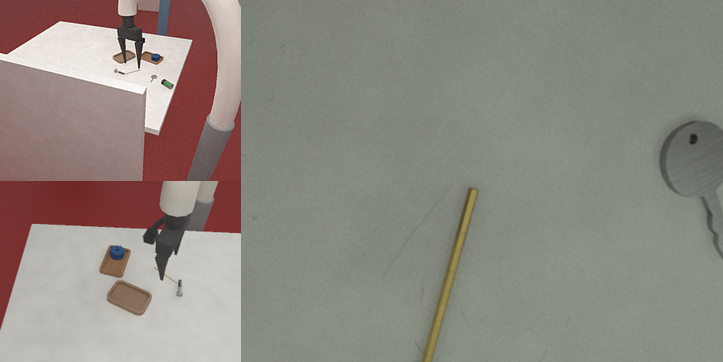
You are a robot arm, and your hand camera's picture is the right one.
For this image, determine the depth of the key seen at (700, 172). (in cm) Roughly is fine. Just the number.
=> 14
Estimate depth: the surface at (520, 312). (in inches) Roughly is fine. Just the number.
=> 5
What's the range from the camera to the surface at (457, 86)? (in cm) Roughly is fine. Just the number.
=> 12
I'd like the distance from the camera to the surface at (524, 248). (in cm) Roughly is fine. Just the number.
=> 14
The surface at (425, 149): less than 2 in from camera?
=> no
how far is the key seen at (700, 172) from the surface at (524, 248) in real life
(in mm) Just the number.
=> 71
